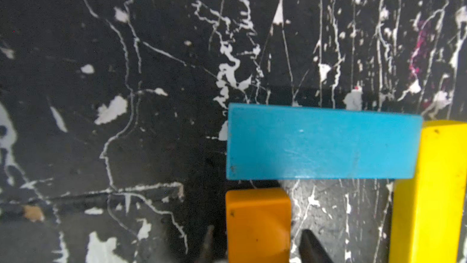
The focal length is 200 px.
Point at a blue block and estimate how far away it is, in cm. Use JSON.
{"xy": [286, 143], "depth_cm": 8.2}
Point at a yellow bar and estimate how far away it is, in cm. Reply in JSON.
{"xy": [428, 196], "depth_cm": 9.6}
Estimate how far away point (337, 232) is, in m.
0.109
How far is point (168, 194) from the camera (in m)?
0.092
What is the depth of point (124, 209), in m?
0.089
